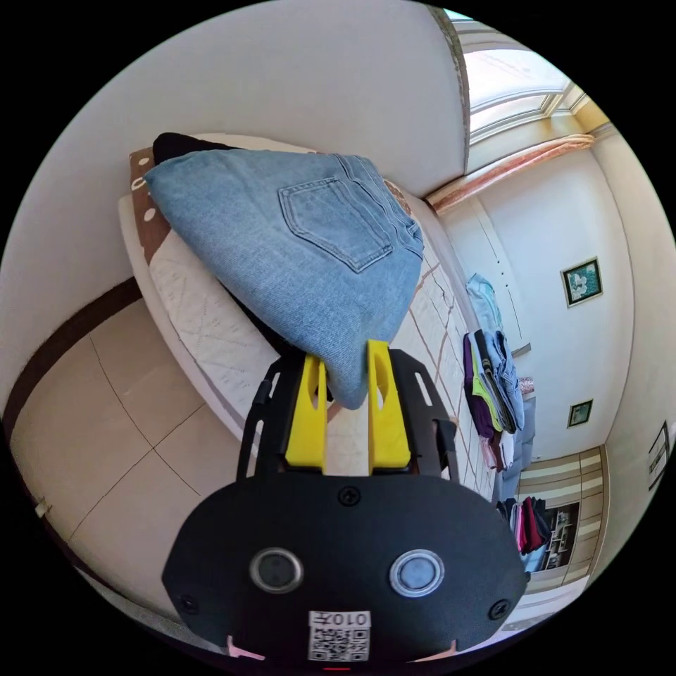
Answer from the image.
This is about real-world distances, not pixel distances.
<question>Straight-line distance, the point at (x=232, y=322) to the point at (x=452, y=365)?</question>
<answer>67.0 centimeters.</answer>
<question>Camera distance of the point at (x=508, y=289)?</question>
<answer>181.4 centimeters.</answer>
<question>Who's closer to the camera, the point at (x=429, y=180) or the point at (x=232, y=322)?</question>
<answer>The point at (x=232, y=322).</answer>
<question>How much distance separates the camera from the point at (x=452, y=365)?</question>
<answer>62.3 centimeters.</answer>
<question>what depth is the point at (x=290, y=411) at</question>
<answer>7.8 centimeters.</answer>
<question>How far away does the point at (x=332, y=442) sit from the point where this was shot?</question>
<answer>22.7 centimeters.</answer>
